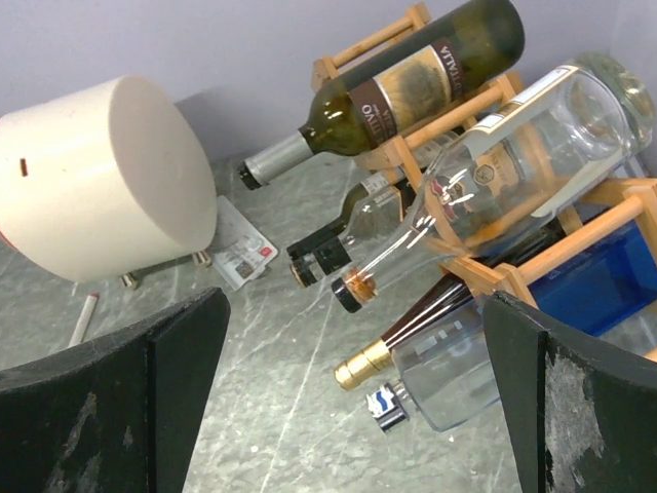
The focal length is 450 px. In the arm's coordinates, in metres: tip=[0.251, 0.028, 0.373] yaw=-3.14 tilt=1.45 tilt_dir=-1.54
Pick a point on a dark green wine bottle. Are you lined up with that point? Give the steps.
Dark green wine bottle: pixel (403, 84)
Where the gripper would land if lowered straight down: (439, 429)
Error right in the image ≈ 0.003 m
Error up in the image ≈ 0.263 m
Image right, in the arm's axes = (cos(yaw), sin(yaw)) = (cos(-3.14), sin(-3.14)) = (-1.000, -0.002)
Image up, in the arm's axes = (-sin(yaw), cos(yaw)) = (0.002, -1.000)
Move = error right × image right + error up × image up = 0.003 × (-1.000, -0.002) + 0.263 × (0.002, -1.000) = (-0.002, -0.263) m
Target = tip + move = (0.251, 0.028) + (-0.002, -0.263) = (0.249, -0.235) m
Distance to move = √((-0.002)² + (-0.263)²) = 0.263 m
Lined up (within 0.02 m)? 0.263 ≥ 0.02, so no
